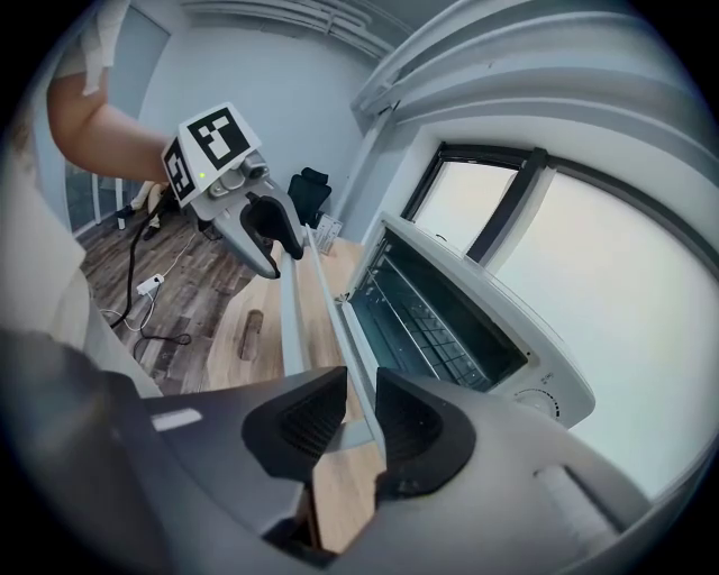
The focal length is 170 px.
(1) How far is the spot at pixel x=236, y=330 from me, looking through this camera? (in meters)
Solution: 0.268
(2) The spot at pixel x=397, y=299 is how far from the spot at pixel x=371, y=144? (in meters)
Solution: 1.992
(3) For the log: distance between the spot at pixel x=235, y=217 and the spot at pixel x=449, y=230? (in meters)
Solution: 1.370
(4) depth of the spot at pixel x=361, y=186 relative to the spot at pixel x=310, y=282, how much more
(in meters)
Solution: 1.440
